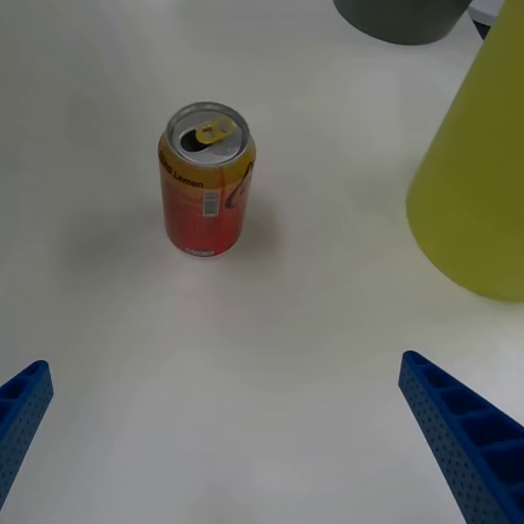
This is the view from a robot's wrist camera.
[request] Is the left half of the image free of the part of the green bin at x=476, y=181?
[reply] yes
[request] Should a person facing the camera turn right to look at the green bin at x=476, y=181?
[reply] no
